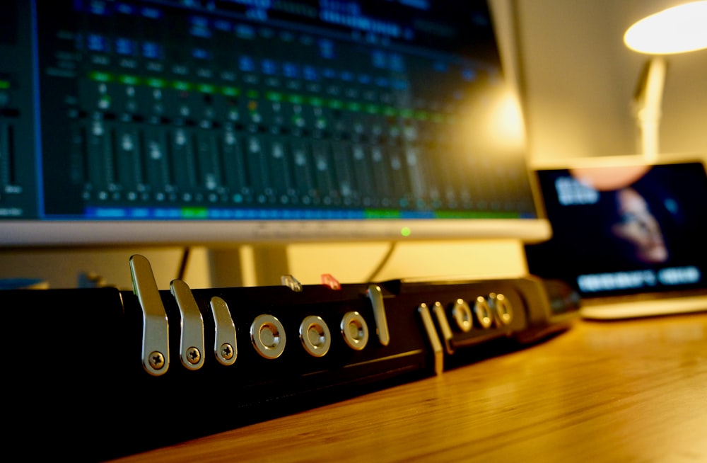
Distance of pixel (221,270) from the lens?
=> 89.2 cm
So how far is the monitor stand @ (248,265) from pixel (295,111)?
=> 17.9 cm
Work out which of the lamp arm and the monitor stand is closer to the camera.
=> the monitor stand
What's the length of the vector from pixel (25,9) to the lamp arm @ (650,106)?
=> 100.2 cm
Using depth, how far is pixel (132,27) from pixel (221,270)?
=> 26.3 cm
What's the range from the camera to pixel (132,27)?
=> 76.1 cm
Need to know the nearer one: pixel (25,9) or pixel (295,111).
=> pixel (25,9)
